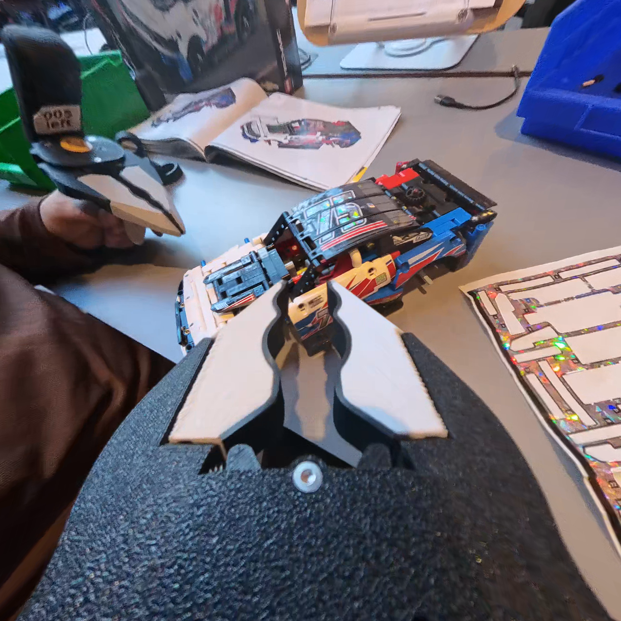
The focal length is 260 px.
So how far away from us is the surface at (553, 60) in this picture? Report lengths in inches. Return JSON.
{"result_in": 11.1}
Please compute the straight-line distance between the surface at (91, 190) and the surface at (341, 63). Report lengths in inches. Return JSON.
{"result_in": 21.4}
i need the depth for the surface at (348, 17)
Report lengths in inches. Return JSON.
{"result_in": 16.3}
Estimate the extra distance from the camera to the surface at (341, 63) compared with the surface at (616, 485). Report lengths in inches. Return JSON.
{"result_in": 14.7}
